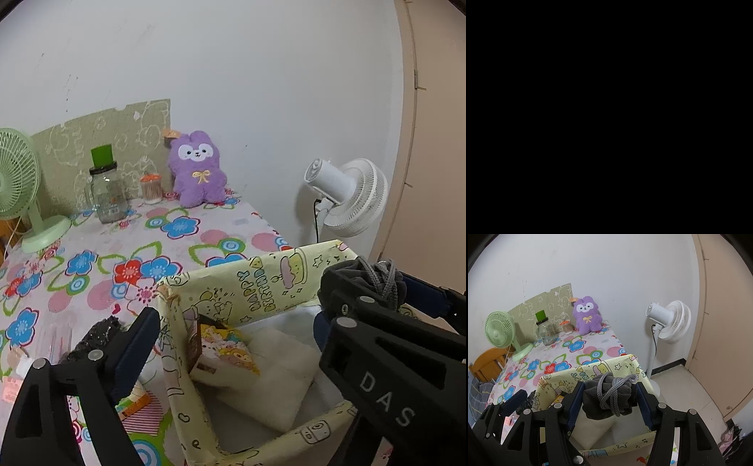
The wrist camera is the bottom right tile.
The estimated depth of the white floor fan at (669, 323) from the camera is 55.2cm.
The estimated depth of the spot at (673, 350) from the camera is 101.2cm.
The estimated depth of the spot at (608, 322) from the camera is 62.3cm.
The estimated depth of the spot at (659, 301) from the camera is 66.6cm.
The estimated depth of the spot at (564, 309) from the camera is 57.4cm.
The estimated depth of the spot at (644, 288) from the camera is 59.5cm.
